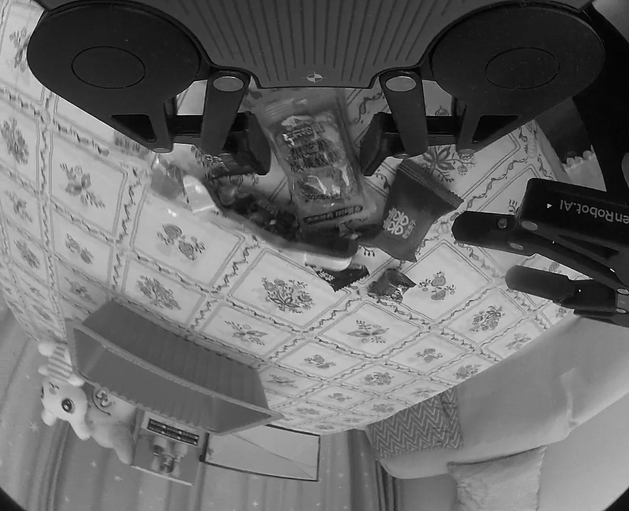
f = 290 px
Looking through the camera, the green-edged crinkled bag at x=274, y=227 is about 17.4 centimeters away.
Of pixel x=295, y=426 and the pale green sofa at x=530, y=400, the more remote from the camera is the pale green sofa at x=530, y=400.
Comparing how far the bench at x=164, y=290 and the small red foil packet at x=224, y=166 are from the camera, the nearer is the small red foil packet.
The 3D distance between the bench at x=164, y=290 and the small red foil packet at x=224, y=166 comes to 16.7 centimeters.
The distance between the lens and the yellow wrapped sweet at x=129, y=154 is 15.8 centimeters.
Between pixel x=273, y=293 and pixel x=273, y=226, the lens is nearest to pixel x=273, y=226.
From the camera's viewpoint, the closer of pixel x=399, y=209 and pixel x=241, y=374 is pixel x=399, y=209.
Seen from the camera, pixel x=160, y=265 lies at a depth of 23.8 centimeters.
